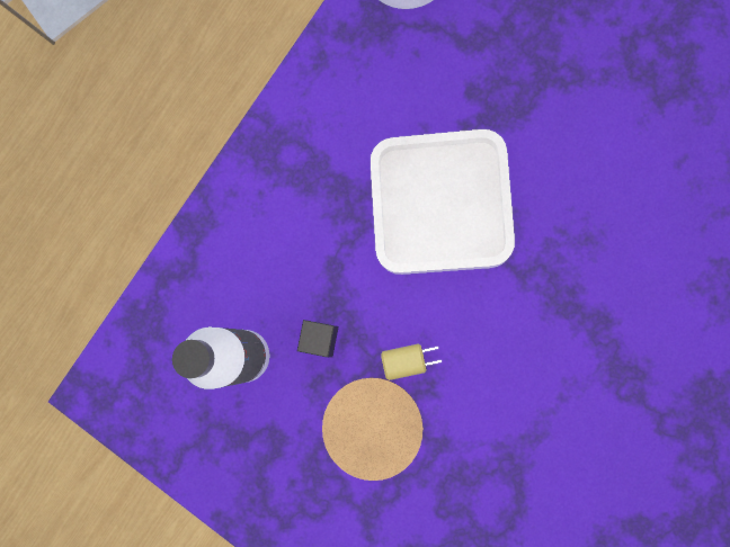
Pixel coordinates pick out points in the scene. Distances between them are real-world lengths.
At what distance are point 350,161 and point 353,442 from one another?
10.74 inches

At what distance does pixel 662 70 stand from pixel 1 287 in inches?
62.67

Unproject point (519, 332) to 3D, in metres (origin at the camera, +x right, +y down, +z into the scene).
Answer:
(0.145, 0.056, 0.648)

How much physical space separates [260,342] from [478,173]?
26.3cm

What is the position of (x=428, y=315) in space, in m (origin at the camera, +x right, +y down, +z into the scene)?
(0.061, 0.040, 0.659)

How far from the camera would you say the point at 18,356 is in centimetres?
167.8

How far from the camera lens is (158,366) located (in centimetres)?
68.4

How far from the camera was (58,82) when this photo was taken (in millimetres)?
1741

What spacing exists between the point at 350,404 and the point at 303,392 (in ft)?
0.158

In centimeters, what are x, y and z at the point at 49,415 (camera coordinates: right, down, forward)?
(-75.9, 34.2, 165.4)

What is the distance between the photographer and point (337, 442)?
0.653 m

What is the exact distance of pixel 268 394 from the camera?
66.9cm

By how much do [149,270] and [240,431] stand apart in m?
0.186

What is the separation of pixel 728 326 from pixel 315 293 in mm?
382

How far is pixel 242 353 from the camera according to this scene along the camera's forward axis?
58.3 cm

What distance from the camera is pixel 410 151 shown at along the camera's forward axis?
0.675 metres

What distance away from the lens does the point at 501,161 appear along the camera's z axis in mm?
647

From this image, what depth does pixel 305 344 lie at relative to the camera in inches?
25.17
